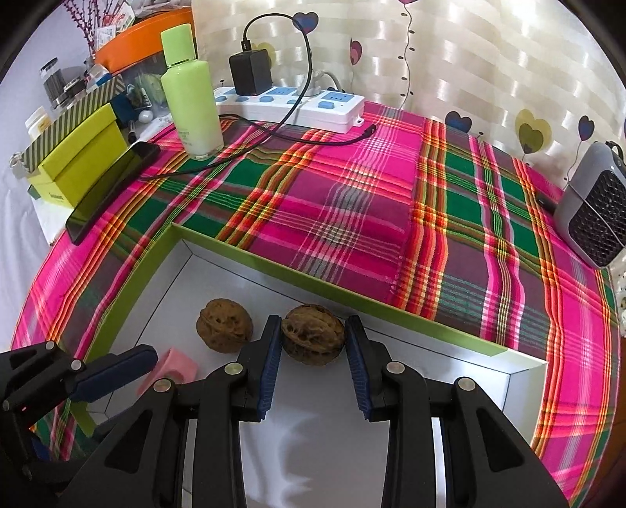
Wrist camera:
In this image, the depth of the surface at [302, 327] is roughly 0.105 m.
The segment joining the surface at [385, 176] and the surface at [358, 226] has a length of 0.066 m.
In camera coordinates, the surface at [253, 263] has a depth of 0.122 m.
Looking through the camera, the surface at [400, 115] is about 0.269 m away.
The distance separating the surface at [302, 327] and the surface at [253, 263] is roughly 0.042 m.
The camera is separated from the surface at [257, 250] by 0.160 m.
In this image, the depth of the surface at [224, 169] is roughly 0.212 m.
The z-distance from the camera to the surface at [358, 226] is 0.165 m.
